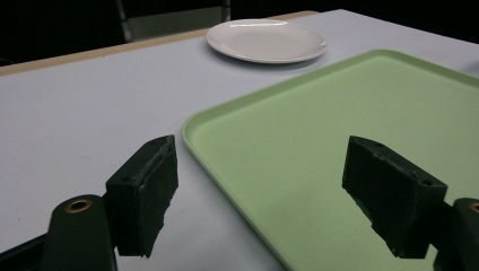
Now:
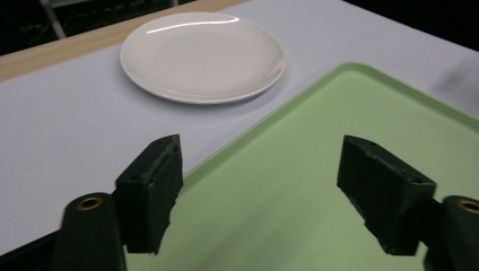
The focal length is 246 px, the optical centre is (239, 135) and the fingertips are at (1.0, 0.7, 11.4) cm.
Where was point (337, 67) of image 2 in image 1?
[370, 50]
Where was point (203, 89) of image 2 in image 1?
[263, 58]
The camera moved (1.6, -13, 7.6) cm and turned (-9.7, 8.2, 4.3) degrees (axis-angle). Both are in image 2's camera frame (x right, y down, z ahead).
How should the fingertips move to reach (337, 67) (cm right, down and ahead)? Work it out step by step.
In image 1: (370, 50)
Lens distortion: small
Without the rotation = (370, 50) rotated by (9.7, -8.2, -4.3) degrees = (328, -1)
Shift in y = -1 − 67 = -68 px
Pixels from centre = -1 − 135 = -136 px
Depth = (focal length × move down − pixels from centre × move ahead) ÷ shift = (246 × (-13) − (-136) × 7.6) ÷ (-68) = (-3198 − (-1033.6)) ÷ (-68) = -2164.4 ÷ (-68) = 31.8 cm
Right of the camera ≈ 12.7 cm
Down from the camera ≈ -9.0 cm
From the fingertips = (right, down, depth) − fingertips = (12.7, -9.0, 31.8) − (1.0, 0.7, 11.4) = (11.7, -9.7, 20.4) cm
If I closed now, would that point be between the fingertips? no
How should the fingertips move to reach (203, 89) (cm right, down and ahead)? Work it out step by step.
In image 1: (263, 58)
Lens distortion: small
Without the rotation = (263, 58) rotated by (9.7, -8.2, -4.3) degrees = (220, 9)
Shift in y = 9 − 89 = -80 px
Pixels from centre = 9 − 135 = -126 px
Depth = (focal length × move down − pixels from centre × move ahead) ÷ shift = (246 × (-13) − (-126) × 7.6) ÷ (-80) = (-3198 − (-957.6)) ÷ (-80) = -2240.4 ÷ (-80) = 28.0 cm
Right of the camera = (x − centre x) × depth ÷ focal length = (203 − 239) × 28.0 ÷ 246 = -4.1 cm
Down from the camera = (y − centre y) × depth ÷ focal length = (89 − 135) × 28.0 ÷ 246 = -5.2 cm
From the fingertips = (right, down, depth) − fingertips = (-4.1, -5.2, 28.0) − (1.0, 0.7, 11.4) = (-5.1, -5.9, 16.6) cm
If I closed now, would that point be between the fingertips? no
